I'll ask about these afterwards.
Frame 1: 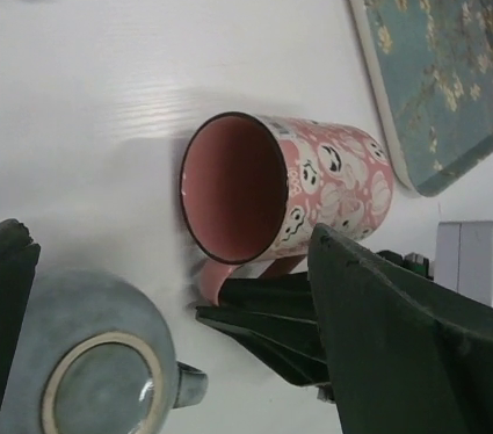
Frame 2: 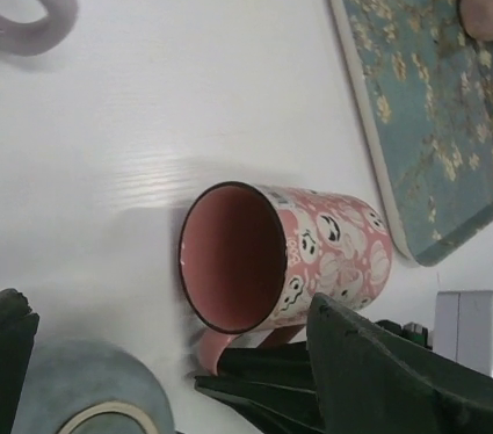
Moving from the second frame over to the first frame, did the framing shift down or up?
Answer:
Down.
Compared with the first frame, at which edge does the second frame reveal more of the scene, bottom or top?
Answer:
Top.
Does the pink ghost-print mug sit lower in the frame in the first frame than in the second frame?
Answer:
No.
